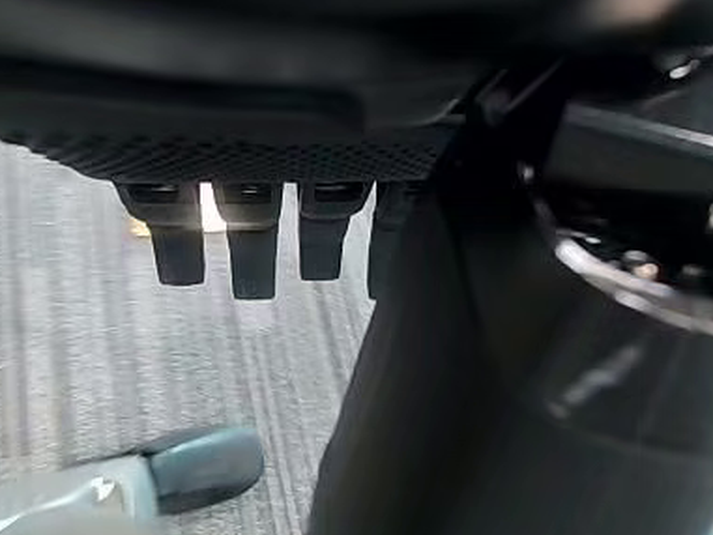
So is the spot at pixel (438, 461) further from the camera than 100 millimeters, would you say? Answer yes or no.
no
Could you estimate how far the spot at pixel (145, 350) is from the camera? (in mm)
579 millimeters
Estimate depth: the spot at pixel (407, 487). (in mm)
81 millimeters
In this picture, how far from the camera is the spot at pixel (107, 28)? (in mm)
57 millimeters
